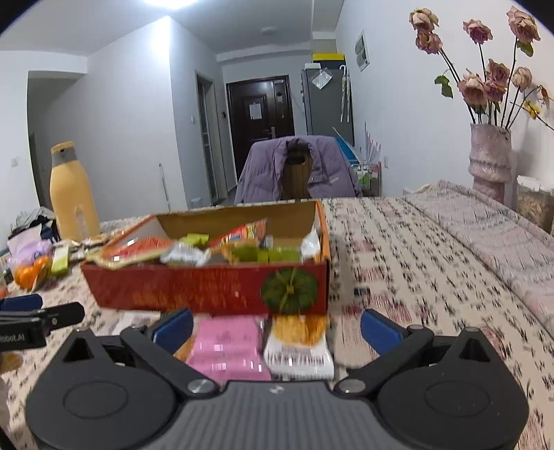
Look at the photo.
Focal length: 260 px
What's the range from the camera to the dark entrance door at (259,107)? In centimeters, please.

About 423.3cm.

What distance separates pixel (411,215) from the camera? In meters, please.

About 0.533m.

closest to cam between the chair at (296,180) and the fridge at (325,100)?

The chair.

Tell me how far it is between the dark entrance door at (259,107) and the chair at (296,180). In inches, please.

About 149.7in.

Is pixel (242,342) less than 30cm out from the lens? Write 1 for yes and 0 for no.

1

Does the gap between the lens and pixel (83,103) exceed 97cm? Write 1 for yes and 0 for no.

1

